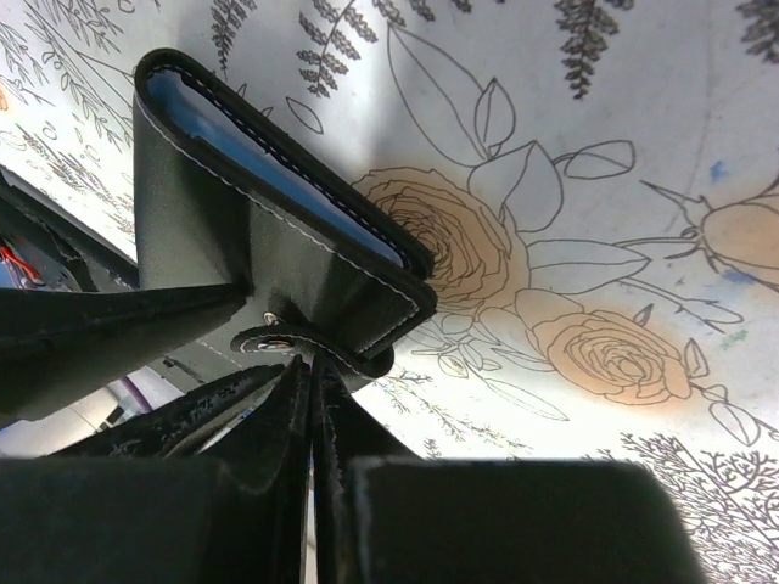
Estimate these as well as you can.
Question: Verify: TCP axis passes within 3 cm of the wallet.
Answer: No

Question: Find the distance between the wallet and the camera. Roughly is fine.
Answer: Roughly 11 cm

